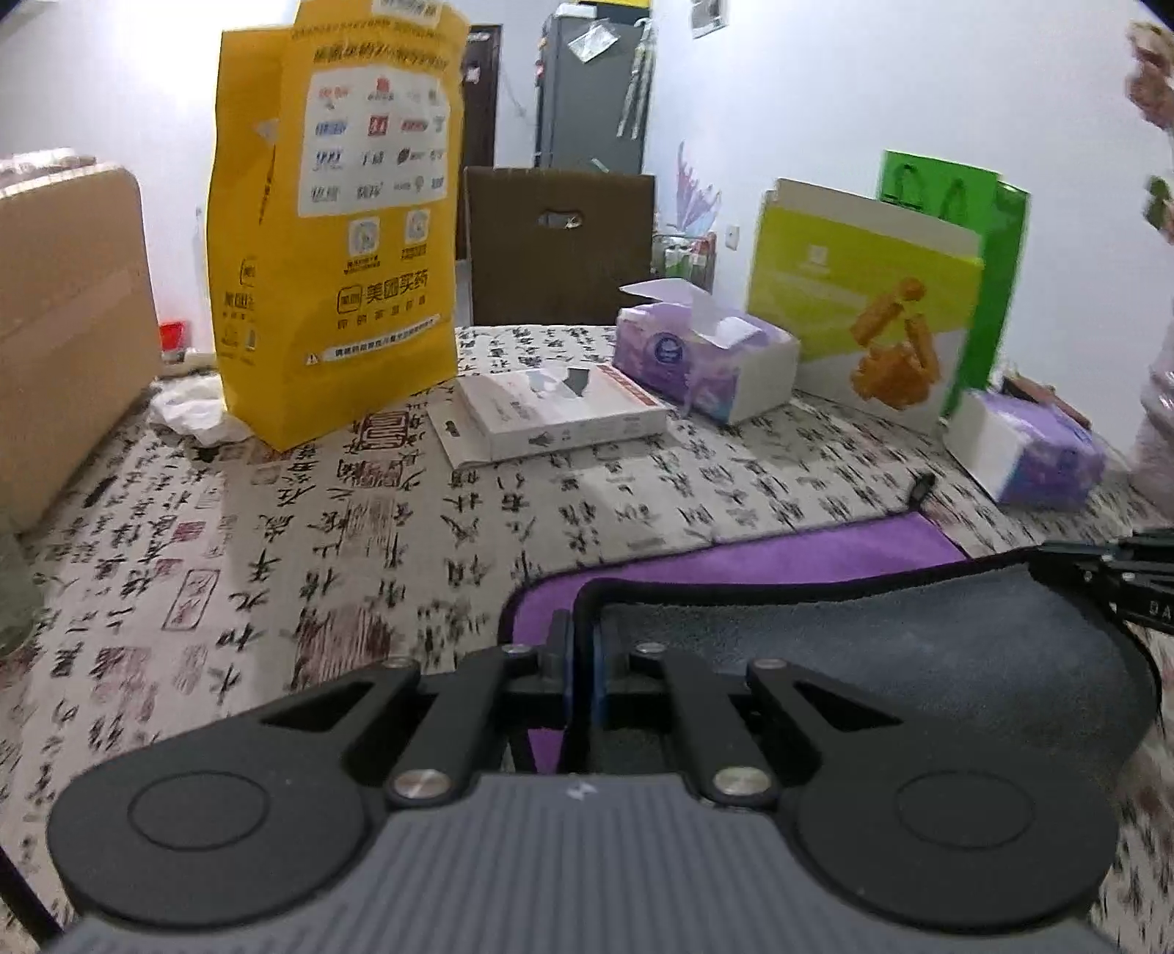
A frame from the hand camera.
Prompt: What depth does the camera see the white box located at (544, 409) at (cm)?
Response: about 37cm

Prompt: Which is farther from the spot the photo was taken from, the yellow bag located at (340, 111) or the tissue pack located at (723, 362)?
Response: the tissue pack

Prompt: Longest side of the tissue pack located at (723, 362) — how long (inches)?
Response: about 6in

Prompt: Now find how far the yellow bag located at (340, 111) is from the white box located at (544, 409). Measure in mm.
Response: about 238mm

